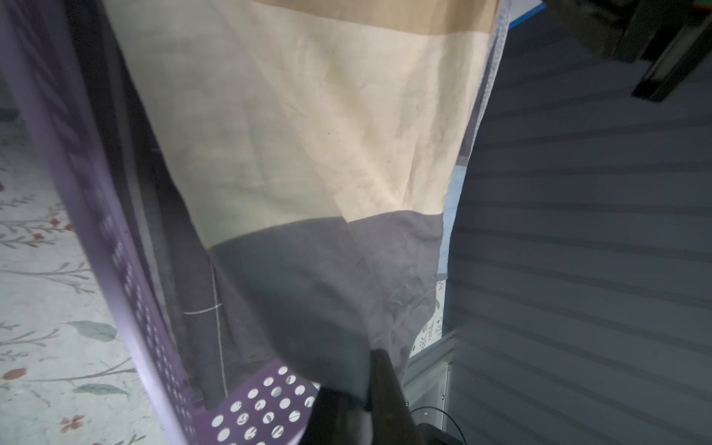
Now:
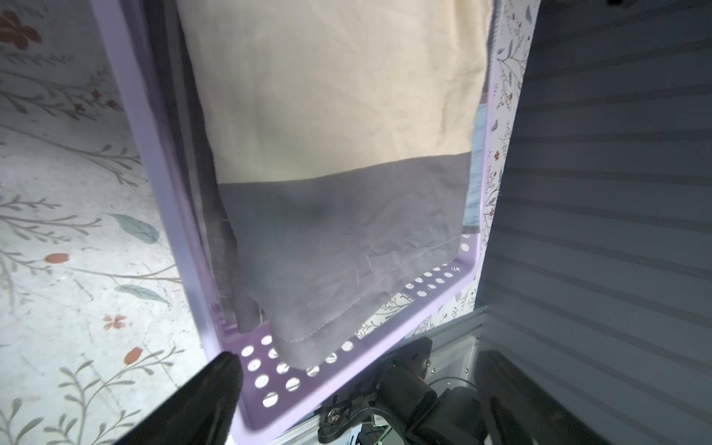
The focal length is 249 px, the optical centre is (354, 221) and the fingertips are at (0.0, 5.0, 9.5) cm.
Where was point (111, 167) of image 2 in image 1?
[69, 281]
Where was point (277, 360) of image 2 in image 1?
[246, 426]
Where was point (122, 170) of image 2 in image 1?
[79, 282]
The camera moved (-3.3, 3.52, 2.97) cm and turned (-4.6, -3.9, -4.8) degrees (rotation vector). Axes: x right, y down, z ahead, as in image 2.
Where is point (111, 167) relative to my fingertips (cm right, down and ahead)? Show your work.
Match in image 1: (69, 281)
Lens distortion: small, but non-square pixels can throw off triangulation
Depth by eye: about 13.8 cm
Right of the camera: about -13.5 cm
Down from the camera: about -2.8 cm
From the fingertips = (right, down, depth) - fingertips = (-13.5, -2.8, 13.8) - (0.0, 5.0, 9.5) = (-13.5, -7.8, 4.3) cm
Would the fingertips close on that exact spot? no
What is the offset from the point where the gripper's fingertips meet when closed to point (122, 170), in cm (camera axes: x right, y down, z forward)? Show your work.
Match in image 1: (79, 282)
Lens distortion: small, but non-square pixels can throw off triangulation
Depth by eye: about 14.1 cm
Right of the camera: about -13.2 cm
Down from the camera: about -2.7 cm
From the fingertips = (right, down, depth) - fingertips = (-13.2, -2.7, 14.1) - (0.0, 5.0, 9.5) = (-13.2, -7.7, 4.6) cm
Would the fingertips close on that exact spot? no
